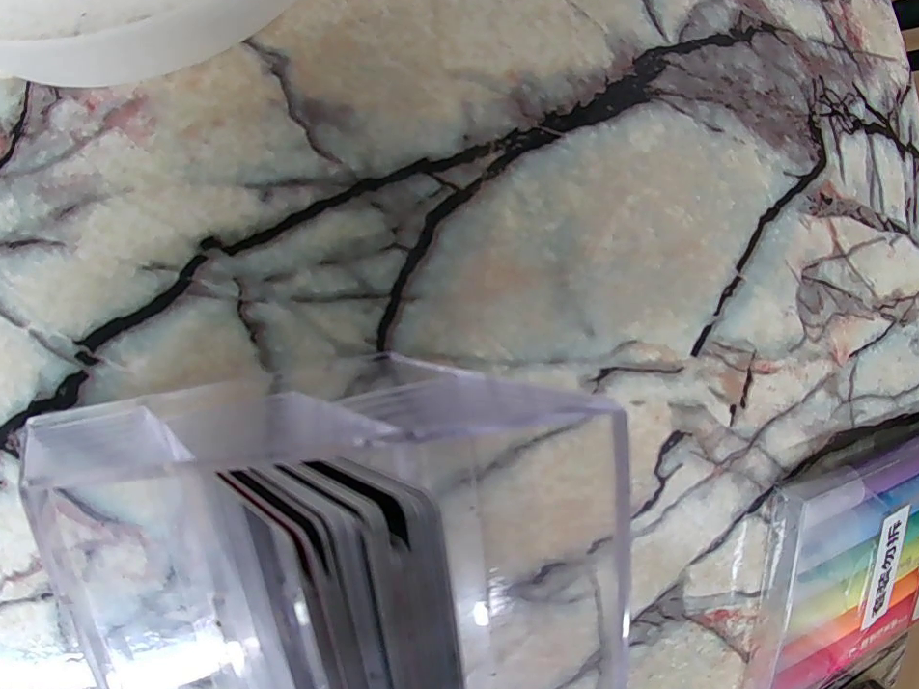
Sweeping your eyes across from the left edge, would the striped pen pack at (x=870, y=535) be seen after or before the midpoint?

after

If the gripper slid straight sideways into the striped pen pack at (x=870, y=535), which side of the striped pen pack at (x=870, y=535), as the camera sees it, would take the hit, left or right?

left

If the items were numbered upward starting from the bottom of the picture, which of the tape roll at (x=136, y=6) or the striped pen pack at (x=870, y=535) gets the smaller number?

the striped pen pack

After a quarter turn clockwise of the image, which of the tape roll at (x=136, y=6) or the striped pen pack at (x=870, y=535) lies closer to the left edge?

the striped pen pack

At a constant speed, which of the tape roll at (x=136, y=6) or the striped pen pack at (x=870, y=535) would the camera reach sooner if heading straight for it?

the tape roll

